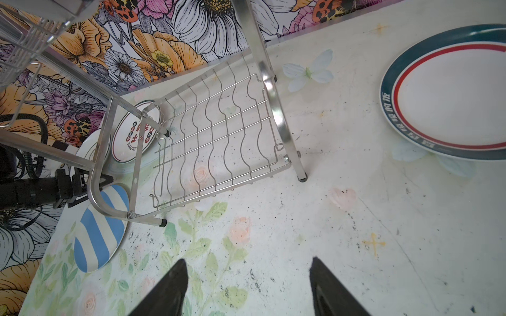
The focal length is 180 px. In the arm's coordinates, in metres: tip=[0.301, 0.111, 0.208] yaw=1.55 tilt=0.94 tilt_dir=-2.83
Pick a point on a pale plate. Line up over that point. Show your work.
Pale plate: at (443, 90)
Going straight down, the gripper lands at: (303, 254)
Gap right in the image ~ 0.226 m
Gap up in the image ~ 0.210 m
Image right, in the arm's axes = (cos(yaw), sin(yaw)) = (cos(1.55), sin(1.55)) = (0.021, 1.000)
Image up, in the arm's axes = (-sin(yaw), cos(yaw)) = (-1.000, 0.021)
Move = gap right * image right + gap up * image up = 0.226 * (0.021, 1.000) + 0.210 * (-1.000, 0.021) = (-0.205, 0.230) m
Target = tip + move = (0.301, 0.111) + (-0.205, 0.230) = (0.096, 0.341) m
Distance to move = sqrt((-0.205)**2 + 0.230**2) = 0.308 m
Lined up before the move (within 0.02 m)? 0.308 >= 0.02, so no
